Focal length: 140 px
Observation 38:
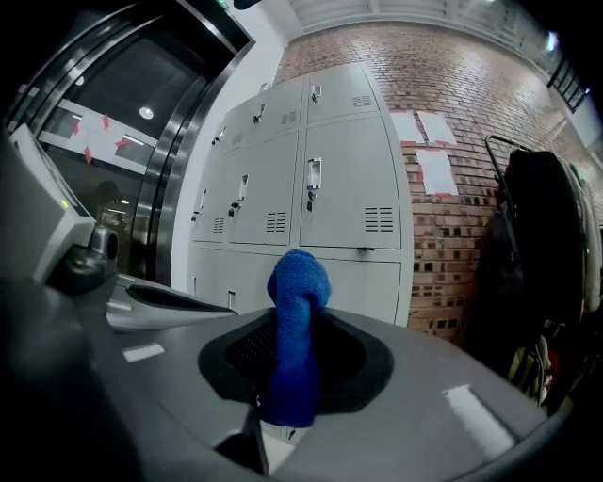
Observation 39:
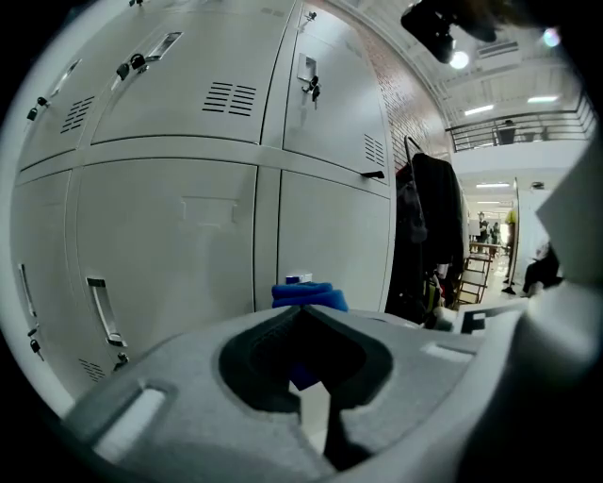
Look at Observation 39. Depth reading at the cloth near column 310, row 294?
About 140 mm from the camera.

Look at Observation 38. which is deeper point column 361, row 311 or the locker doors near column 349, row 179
The locker doors near column 349, row 179 is the farther one.

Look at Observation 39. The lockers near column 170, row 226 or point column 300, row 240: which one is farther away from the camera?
Point column 300, row 240, I'd say.

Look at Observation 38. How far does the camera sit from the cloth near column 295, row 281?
About 87 mm from the camera.

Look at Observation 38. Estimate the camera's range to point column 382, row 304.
About 294 mm from the camera.

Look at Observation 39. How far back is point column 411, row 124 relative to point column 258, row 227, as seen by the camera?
It's 1048 mm deeper.

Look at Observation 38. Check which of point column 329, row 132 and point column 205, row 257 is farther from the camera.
Point column 205, row 257 is further away.

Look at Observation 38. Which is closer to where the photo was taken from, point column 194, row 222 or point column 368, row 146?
Point column 368, row 146, by the look of it.

